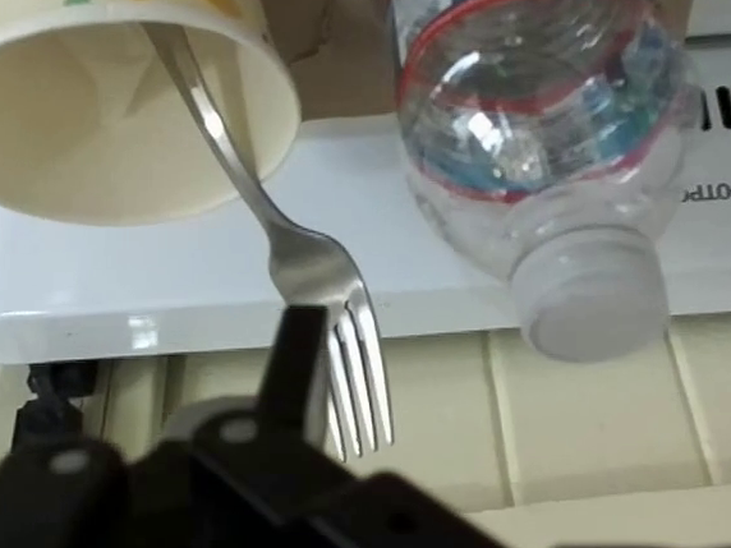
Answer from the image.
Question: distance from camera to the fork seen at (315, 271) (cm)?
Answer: ~25.9 centimeters.

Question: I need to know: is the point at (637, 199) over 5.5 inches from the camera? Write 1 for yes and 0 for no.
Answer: 1

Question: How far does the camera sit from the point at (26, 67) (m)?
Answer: ~0.252 meters.

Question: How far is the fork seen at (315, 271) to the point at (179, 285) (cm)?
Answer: ~14.6 centimeters.

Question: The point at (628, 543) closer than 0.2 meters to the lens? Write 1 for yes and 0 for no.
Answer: 0

